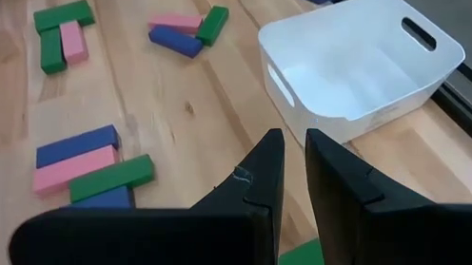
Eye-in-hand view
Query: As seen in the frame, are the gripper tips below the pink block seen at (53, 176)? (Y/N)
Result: N
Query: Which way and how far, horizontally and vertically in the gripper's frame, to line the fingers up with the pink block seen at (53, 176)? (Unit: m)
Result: Left by 0.220 m, down by 0.125 m
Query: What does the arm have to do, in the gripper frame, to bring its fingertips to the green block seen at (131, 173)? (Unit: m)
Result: Left by 0.145 m, down by 0.123 m, forward by 0.156 m
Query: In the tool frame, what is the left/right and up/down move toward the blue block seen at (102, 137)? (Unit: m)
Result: Left by 0.188 m, down by 0.103 m
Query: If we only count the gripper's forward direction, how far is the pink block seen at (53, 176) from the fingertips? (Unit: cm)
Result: 15.2 cm
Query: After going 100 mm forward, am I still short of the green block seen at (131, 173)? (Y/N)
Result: Y
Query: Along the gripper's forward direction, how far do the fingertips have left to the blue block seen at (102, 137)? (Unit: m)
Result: 0.190 m
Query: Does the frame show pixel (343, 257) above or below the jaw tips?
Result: Below
